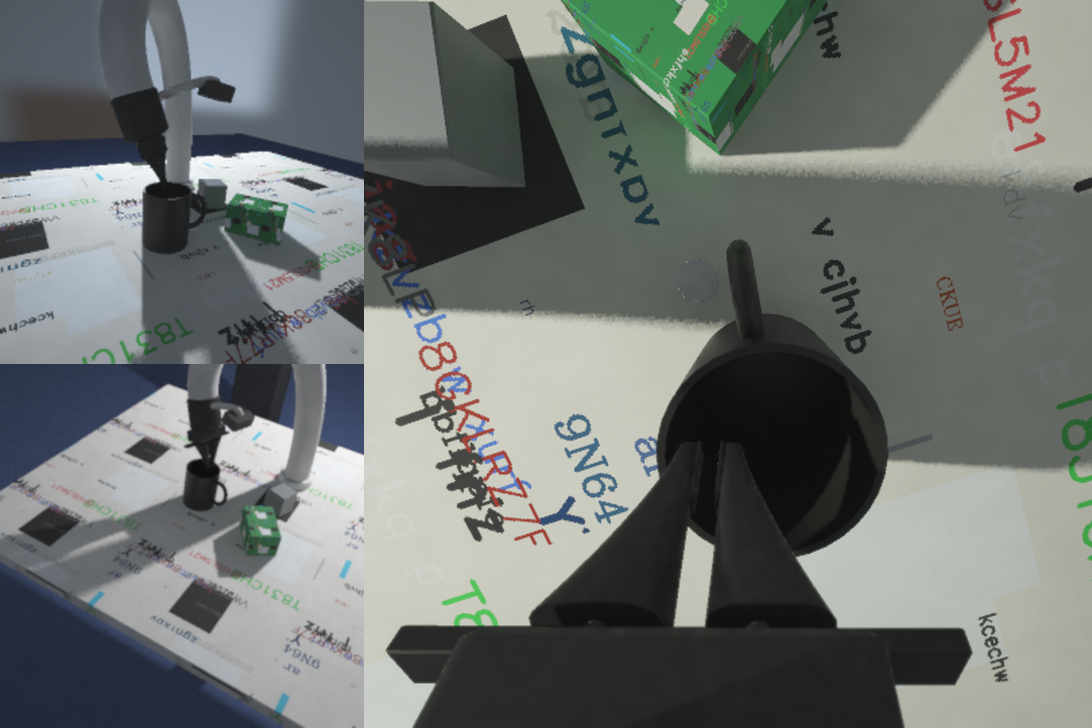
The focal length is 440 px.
Q1. Compute the lateral displacement of the block located at (410, 93) from the center of the fingertips. [millimetres]
A1. 113 millimeters left

Q2. find the forward offset of the block located at (410, 93) from the fingertips along the gripper's pointing direction
[millimetres]
A2. 75 millimeters

